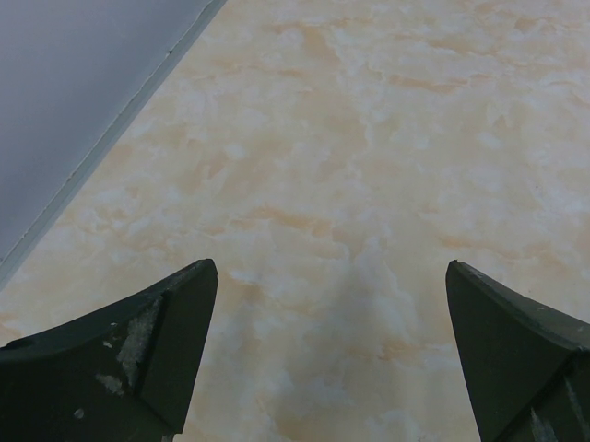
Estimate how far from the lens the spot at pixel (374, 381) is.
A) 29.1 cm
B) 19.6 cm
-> B) 19.6 cm
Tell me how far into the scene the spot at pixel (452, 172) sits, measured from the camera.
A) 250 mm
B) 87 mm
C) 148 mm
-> A) 250 mm
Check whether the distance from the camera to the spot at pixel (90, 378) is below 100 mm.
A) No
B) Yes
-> B) Yes
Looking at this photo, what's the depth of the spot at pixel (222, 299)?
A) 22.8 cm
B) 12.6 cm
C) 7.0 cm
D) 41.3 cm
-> A) 22.8 cm
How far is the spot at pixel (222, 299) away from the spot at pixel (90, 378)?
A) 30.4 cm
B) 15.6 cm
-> B) 15.6 cm
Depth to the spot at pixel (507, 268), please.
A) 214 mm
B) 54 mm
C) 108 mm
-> A) 214 mm
